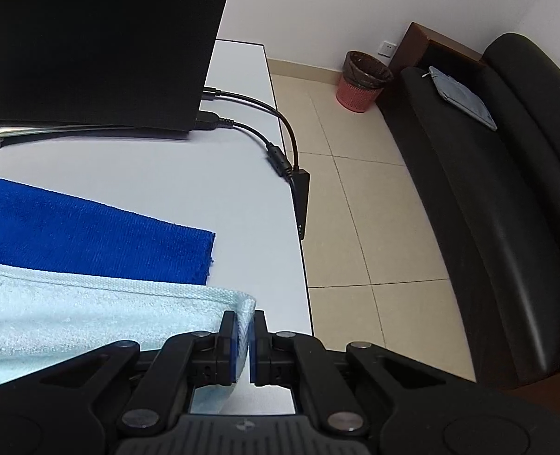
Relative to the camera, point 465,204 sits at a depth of 120.4 centimetres.
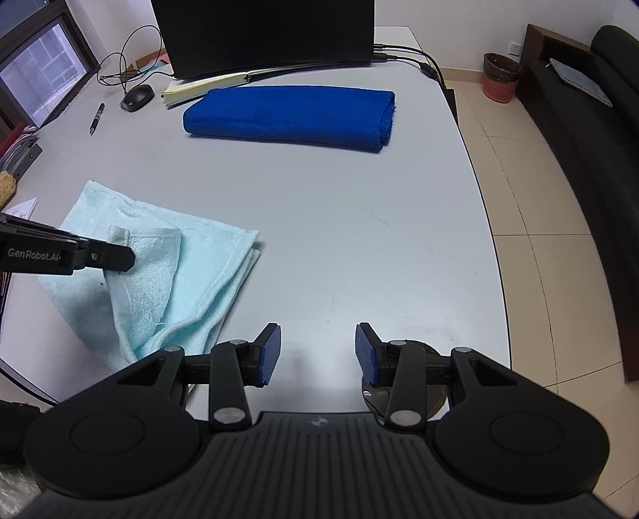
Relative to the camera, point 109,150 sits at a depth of 38.6 centimetres.
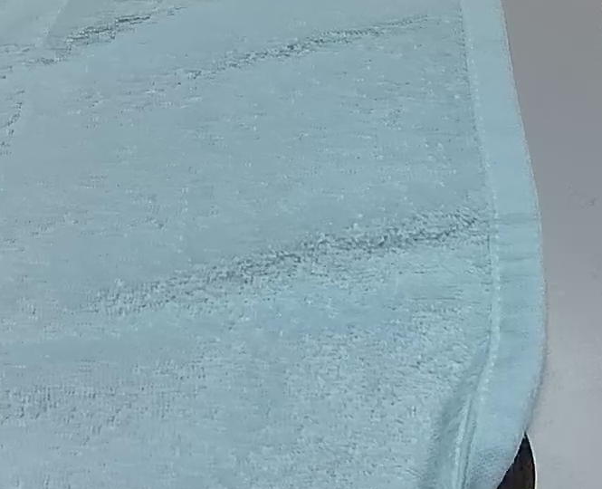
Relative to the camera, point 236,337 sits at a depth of 19.3 centimetres.
